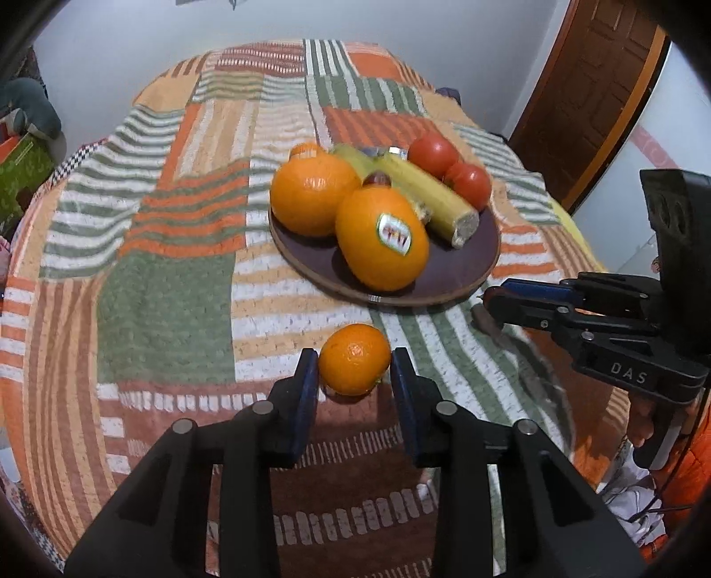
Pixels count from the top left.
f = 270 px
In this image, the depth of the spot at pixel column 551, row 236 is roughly 26.2 centimetres.
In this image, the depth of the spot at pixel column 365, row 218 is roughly 13.5 centimetres.
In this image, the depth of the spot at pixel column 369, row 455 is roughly 11.5 centimetres.
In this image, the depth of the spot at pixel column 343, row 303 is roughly 17.1 centimetres.
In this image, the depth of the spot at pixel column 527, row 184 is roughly 32.2 centimetres.
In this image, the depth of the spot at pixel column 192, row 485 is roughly 4.7 centimetres.
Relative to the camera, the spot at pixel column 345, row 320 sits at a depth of 16.4 centimetres.
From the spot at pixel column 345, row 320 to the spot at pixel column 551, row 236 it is 27.0 centimetres.
